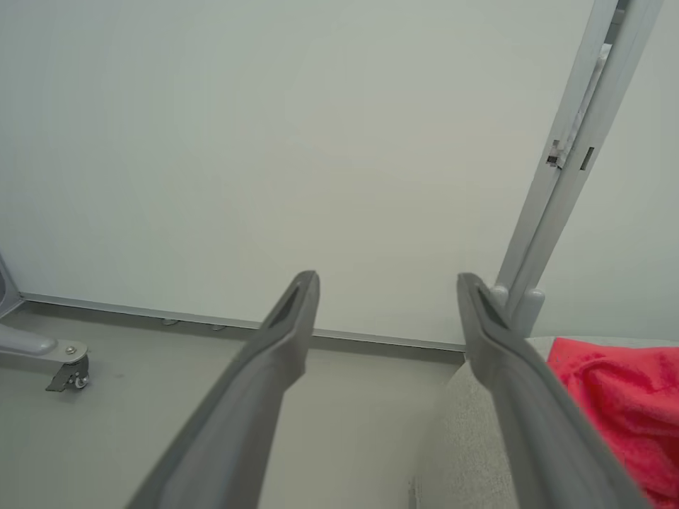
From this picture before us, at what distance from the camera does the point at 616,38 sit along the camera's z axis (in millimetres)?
377

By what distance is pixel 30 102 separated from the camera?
1.657 ft

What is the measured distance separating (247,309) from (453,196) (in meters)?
0.421

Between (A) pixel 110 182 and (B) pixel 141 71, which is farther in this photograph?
(A) pixel 110 182

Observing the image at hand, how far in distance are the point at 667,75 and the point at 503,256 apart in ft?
1.042

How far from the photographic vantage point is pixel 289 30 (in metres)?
0.420

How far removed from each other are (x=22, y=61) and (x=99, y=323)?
0.489m

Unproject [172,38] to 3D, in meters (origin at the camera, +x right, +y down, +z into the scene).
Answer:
(-0.206, -0.267, 0.441)

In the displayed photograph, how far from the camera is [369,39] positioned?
41.4cm

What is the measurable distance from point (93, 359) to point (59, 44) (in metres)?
0.519

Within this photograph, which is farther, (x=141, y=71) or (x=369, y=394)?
(x=369, y=394)

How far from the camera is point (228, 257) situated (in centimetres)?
60.8

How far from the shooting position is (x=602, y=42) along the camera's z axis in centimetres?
38.1

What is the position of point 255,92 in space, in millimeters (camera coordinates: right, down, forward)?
(-108, -212, 464)

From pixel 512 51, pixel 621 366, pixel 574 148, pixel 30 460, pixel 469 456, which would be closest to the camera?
pixel 621 366

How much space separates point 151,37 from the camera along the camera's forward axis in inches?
17.41

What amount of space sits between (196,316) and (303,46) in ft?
1.679

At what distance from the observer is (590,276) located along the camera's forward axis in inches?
21.26

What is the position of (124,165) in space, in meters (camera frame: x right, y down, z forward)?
(-0.317, -0.132, 0.541)

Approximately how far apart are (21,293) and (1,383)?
171mm

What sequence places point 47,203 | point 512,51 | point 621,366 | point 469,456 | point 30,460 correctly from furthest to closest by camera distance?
point 47,203
point 30,460
point 512,51
point 469,456
point 621,366

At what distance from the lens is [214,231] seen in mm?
583

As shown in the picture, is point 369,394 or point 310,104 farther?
point 369,394
